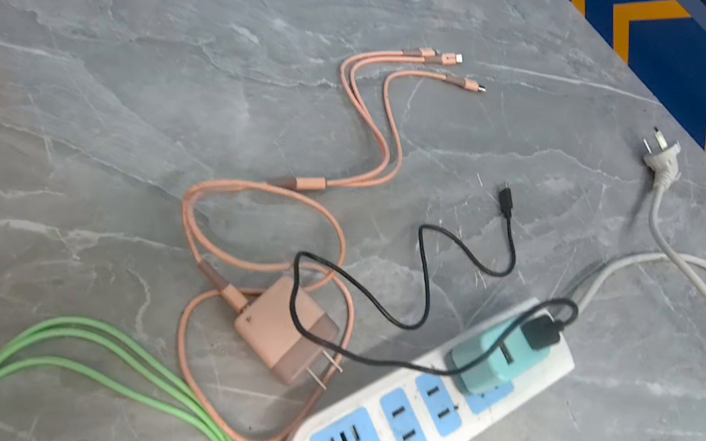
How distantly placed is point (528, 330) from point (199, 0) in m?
0.345

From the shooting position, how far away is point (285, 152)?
1.115 ft

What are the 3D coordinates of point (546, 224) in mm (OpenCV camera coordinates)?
(165, 3, 366)

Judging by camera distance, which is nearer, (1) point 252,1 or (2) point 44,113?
(2) point 44,113

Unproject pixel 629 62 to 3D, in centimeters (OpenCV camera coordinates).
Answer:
(36.2, -19.2, 56.2)

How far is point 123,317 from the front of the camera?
26.7 cm

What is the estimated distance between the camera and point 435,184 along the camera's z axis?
0.358m

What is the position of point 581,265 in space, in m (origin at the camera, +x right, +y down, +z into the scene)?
(0.191, 0.035, 0.356)

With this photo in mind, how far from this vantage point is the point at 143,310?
271 mm

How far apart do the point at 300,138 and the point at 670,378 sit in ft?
1.102

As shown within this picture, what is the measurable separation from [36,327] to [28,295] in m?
0.020

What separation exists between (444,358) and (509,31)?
0.352 metres

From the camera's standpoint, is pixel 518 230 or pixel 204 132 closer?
pixel 204 132

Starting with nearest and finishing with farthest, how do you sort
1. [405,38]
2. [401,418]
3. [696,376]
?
[401,418], [696,376], [405,38]

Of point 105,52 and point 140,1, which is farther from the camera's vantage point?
point 140,1

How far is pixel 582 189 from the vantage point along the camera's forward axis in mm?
394

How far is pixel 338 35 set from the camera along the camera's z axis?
406 mm

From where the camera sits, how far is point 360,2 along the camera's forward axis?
0.432 metres

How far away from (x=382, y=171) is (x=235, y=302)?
0.150 m

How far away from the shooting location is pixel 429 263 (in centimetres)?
32.5

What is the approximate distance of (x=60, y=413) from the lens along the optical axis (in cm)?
24.1

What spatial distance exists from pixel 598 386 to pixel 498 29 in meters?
0.339

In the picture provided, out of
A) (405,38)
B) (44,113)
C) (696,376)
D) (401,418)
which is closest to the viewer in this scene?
(401,418)
